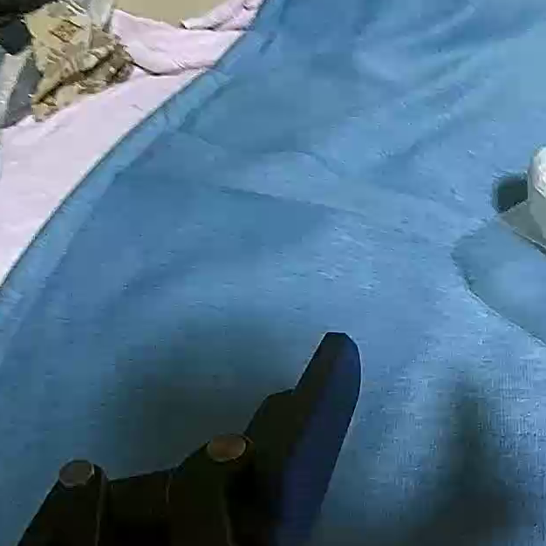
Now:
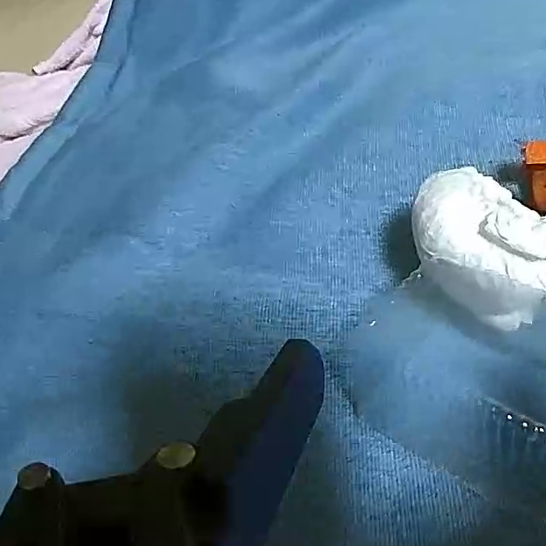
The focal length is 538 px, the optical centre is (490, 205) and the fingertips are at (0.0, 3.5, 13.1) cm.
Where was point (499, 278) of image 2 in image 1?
out of view
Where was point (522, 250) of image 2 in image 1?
out of view
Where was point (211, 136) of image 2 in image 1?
[357, 106]
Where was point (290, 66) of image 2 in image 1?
[422, 68]
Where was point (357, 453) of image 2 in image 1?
[466, 310]
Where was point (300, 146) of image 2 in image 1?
[433, 123]
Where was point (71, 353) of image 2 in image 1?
[252, 219]
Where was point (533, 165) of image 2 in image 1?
out of view
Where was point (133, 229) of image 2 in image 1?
[300, 152]
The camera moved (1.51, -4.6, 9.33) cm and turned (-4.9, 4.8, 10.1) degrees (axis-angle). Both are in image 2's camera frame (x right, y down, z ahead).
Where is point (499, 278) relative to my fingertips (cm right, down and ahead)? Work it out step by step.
Same point in image 1: out of view, so can't triangulate
Depth ≈ 16.6 cm
Right of the camera = (x − centre x) × depth / focal length = (499 − 490) × 16.6 / 538 = 0.3 cm
Down from the camera = (y − centre y) × depth / focal length = (278 − 205) × 16.6 / 538 = 2.3 cm
From the fingertips = (right, down, depth) − fingertips = (0.3, 2.3, 16.6) − (0.0, 3.5, 13.1) = (0.3, -1.2, 3.5) cm
Between the fingers? no
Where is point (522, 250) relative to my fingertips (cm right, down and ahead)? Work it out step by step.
Same point in image 1: out of view, so can't triangulate
Depth ≈ 16.7 cm
Right of the camera = (x − centre x) × depth / focal length = (522 − 490) × 16.7 / 538 = 1.0 cm
Down from the camera = (y − centre y) × depth / focal length = (250 − 205) × 16.7 / 538 = 1.4 cm
From the fingertips = (right, down, depth) − fingertips = (1.0, 1.4, 16.7) − (0.0, 3.5, 13.1) = (1.0, -2.1, 3.6) cm
Between the fingers? no
